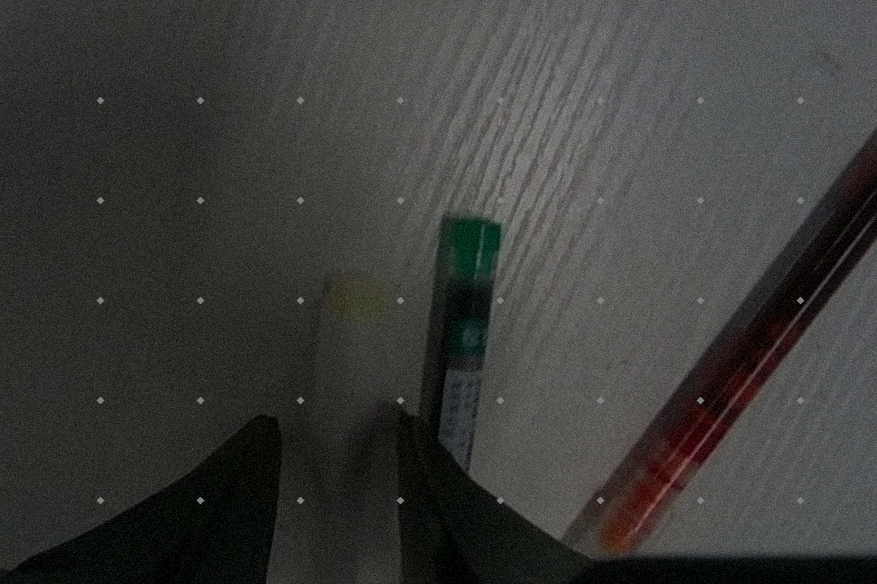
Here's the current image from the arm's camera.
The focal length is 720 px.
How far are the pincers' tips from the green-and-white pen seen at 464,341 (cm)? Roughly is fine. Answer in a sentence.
The fingertips are 3 cm from the green-and-white pen seen at 464,341.
